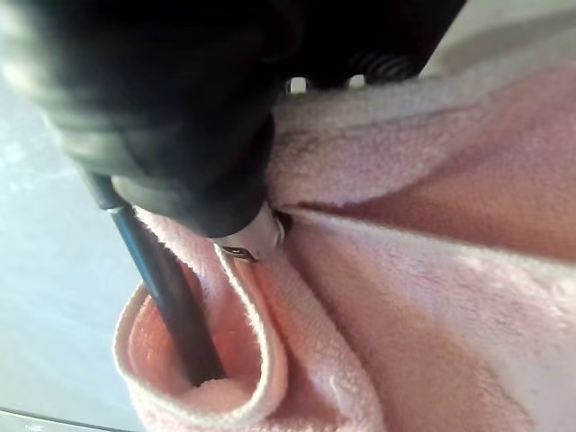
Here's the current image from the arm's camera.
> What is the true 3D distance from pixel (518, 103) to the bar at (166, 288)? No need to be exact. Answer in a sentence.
Taking depth into account, pixel (518, 103) and the bar at (166, 288) are 169 millimeters apart.
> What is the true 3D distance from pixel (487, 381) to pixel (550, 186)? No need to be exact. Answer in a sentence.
Taking depth into account, pixel (487, 381) and pixel (550, 186) are 101 millimeters apart.
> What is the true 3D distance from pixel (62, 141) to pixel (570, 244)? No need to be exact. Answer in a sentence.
Taking depth into account, pixel (62, 141) and pixel (570, 244) are 188 millimeters apart.
